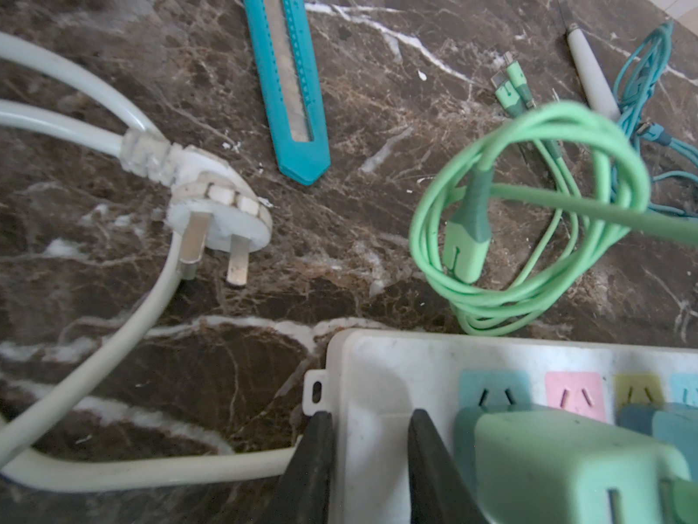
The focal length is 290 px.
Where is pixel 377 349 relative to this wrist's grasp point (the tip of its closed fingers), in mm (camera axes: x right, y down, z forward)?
(4, -24, 3)

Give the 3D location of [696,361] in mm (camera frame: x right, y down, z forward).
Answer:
(185, 49, 143)

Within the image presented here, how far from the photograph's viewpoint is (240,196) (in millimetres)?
100

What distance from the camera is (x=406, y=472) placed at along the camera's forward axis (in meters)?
0.091

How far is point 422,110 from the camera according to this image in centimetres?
16.7

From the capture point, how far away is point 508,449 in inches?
2.95

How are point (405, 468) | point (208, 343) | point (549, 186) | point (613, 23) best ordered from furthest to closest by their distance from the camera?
1. point (613, 23)
2. point (549, 186)
3. point (208, 343)
4. point (405, 468)

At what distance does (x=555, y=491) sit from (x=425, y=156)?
0.142m

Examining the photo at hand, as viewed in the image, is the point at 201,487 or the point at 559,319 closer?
the point at 201,487

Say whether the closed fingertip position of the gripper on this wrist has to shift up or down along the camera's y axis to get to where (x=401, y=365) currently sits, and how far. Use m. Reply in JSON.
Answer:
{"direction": "up", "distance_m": 0.018}

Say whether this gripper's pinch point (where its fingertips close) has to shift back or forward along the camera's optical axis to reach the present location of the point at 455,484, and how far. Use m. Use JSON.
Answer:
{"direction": "back", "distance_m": 0.031}

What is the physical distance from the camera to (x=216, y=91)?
0.135 m

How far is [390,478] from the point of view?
0.089 metres

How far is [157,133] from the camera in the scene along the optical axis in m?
0.106

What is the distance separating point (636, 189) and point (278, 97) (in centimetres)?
13.1

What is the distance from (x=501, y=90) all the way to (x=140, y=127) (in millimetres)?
195

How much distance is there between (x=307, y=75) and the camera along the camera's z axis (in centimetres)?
13.9

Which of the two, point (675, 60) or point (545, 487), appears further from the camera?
point (675, 60)

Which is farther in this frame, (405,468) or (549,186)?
(549,186)

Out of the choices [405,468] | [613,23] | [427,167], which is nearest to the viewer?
[405,468]

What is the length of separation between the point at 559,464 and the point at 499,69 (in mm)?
219

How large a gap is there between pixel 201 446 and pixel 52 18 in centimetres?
16.4

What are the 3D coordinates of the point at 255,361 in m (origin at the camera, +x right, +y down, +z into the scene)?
(-0.036, 0.036, 0.116)

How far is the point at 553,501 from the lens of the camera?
0.203ft

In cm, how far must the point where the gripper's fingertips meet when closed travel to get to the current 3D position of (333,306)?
5.0

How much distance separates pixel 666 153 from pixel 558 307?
0.204 metres

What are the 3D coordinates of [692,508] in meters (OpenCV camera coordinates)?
(0.074, 0.050, 0.058)
